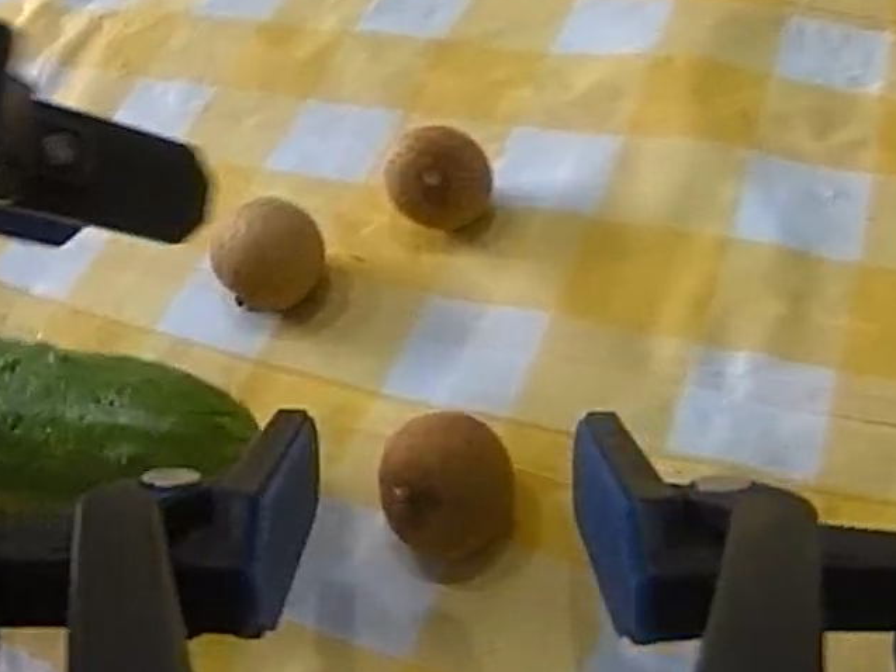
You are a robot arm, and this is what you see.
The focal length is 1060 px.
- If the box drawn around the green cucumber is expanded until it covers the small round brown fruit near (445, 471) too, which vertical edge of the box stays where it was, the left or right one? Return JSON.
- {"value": "left"}
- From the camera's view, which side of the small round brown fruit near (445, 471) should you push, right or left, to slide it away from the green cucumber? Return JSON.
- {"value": "left"}
